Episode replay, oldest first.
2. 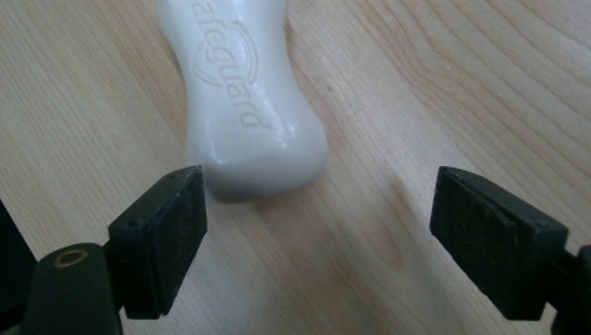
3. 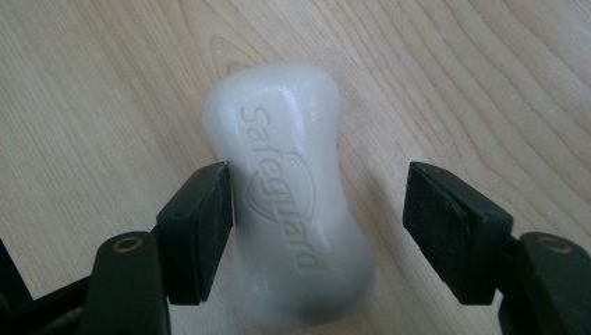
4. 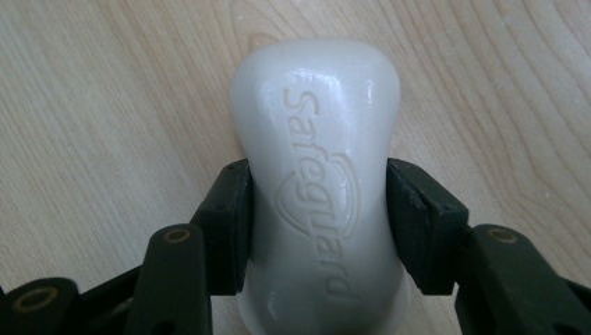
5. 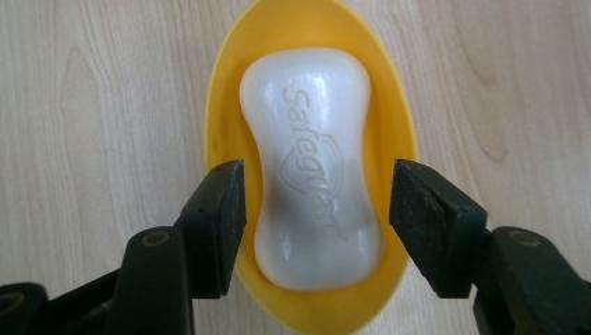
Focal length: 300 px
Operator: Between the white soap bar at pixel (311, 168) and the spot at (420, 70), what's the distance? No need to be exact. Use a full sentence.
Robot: Taking depth into account, the white soap bar at pixel (311, 168) and the spot at (420, 70) are 11 cm apart.
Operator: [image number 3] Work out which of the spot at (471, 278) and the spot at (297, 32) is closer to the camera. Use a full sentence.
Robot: Of the two, the spot at (471, 278) and the spot at (297, 32), the one nearest the camera is the spot at (471, 278).
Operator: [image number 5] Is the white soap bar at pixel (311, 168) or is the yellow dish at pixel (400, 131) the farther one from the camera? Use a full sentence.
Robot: Comparing how far the white soap bar at pixel (311, 168) and the yellow dish at pixel (400, 131) are from the camera, the farther is the yellow dish.
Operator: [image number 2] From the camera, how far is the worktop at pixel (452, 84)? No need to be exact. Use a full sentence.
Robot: The worktop at pixel (452, 84) lies at roughly 12 cm from the camera.
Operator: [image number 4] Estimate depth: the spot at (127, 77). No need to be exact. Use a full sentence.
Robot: From where the picture was taken, the spot at (127, 77) is about 11 cm away.
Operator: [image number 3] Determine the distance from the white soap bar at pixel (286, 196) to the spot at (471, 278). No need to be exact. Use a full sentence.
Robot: The straight-line distance between the white soap bar at pixel (286, 196) and the spot at (471, 278) is 5 cm.
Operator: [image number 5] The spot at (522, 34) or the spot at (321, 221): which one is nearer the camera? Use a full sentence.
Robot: Weighing the spot at (522, 34) against the spot at (321, 221) for camera distance, the nearer is the spot at (321, 221).
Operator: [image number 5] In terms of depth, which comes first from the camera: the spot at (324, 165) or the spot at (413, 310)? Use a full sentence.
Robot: In the comparison between the spot at (324, 165) and the spot at (413, 310), the closer to the camera is the spot at (324, 165).
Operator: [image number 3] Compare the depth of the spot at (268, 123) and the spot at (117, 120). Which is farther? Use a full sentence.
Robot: Of the spot at (268, 123) and the spot at (117, 120), the more remote from the camera is the spot at (117, 120).
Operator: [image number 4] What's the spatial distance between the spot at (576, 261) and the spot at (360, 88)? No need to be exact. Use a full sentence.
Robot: The distance separating the spot at (576, 261) and the spot at (360, 88) is roughly 10 cm.
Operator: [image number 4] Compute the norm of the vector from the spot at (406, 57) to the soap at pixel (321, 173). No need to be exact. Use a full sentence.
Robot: The direct distance between the spot at (406, 57) and the soap at pixel (321, 173) works out to 6 cm.
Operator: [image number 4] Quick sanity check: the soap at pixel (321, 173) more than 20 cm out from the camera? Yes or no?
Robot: No.
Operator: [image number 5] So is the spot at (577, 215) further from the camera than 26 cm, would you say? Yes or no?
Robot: No.
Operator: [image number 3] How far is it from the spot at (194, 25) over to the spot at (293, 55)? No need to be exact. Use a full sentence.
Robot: The spot at (293, 55) lies at a distance from the spot at (194, 25) of about 5 cm.
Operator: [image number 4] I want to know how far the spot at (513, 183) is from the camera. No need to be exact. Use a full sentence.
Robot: From where the picture was taken, the spot at (513, 183) is about 11 cm away.
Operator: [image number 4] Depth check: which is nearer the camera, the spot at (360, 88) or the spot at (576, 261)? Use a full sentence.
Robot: For the spot at (360, 88) versus the spot at (576, 261), closer to the camera is the spot at (360, 88).
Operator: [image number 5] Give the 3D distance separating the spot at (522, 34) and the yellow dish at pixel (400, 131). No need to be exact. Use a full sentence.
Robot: As the crow flies, the spot at (522, 34) to the yellow dish at pixel (400, 131) is 11 cm.
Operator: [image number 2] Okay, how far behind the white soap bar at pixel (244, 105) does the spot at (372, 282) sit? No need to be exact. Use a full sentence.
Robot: The additional distance from the camera to the spot at (372, 282), beyond the white soap bar at pixel (244, 105), is 2 cm.
